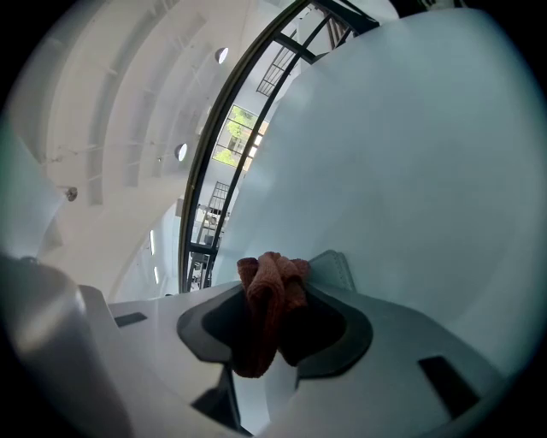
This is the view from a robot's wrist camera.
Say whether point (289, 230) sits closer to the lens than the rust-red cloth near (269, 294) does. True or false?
false
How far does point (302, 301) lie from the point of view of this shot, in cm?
7.9 cm
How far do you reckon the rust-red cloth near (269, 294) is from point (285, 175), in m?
0.196 m
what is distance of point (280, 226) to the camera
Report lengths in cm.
19.3 cm
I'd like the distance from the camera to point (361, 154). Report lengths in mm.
101 mm
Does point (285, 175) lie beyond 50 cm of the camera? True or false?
false
